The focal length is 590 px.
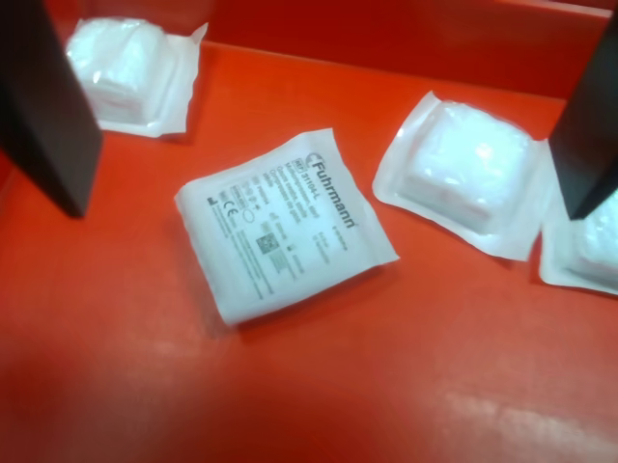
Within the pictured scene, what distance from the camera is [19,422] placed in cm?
25.4

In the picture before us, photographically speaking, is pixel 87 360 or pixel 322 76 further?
pixel 322 76

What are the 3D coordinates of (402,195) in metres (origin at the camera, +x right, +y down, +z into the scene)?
(0.047, -0.015, 0.296)

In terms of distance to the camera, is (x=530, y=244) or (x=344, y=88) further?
(x=344, y=88)

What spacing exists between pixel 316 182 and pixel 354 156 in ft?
0.161

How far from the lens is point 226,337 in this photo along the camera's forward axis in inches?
10.63

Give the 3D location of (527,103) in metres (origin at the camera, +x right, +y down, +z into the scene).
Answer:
(0.121, -0.067, 0.328)

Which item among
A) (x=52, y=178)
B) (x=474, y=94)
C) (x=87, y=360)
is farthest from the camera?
(x=474, y=94)

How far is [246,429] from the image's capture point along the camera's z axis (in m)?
0.253

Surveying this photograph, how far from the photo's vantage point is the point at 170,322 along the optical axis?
27.3 cm

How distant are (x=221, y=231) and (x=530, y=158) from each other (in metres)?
0.155

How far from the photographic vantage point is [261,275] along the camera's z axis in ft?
0.838

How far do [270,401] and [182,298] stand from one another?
2.52 inches

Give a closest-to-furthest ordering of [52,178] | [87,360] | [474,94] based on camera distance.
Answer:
[52,178], [87,360], [474,94]

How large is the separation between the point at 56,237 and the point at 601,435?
0.264 meters

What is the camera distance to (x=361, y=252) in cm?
26.1

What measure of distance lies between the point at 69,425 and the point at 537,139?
10.55 inches

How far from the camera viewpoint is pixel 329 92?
33.2cm

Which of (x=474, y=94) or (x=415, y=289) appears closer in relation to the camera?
(x=415, y=289)

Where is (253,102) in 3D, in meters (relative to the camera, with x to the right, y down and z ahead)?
(-0.031, -0.069, 0.329)

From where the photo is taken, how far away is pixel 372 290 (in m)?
0.280

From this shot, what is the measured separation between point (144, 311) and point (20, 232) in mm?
77

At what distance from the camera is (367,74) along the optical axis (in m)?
0.337
